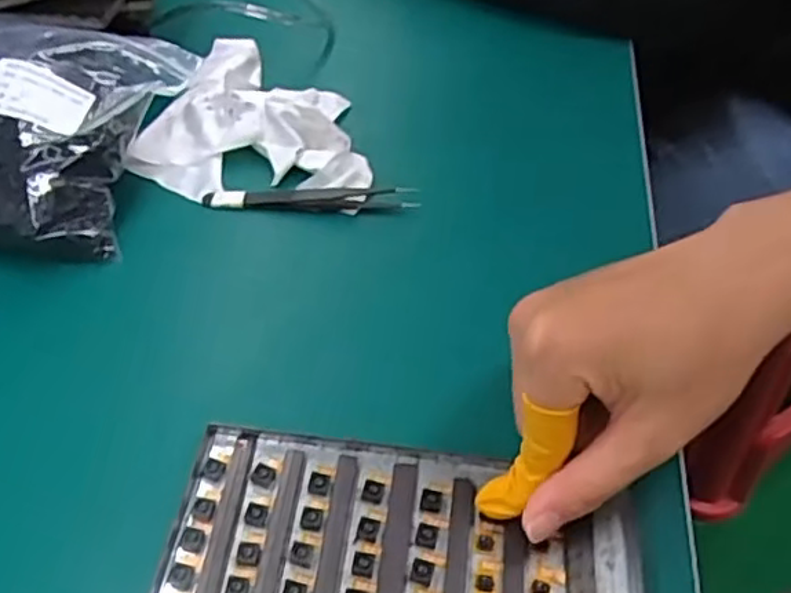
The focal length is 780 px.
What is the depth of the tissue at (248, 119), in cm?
51.5
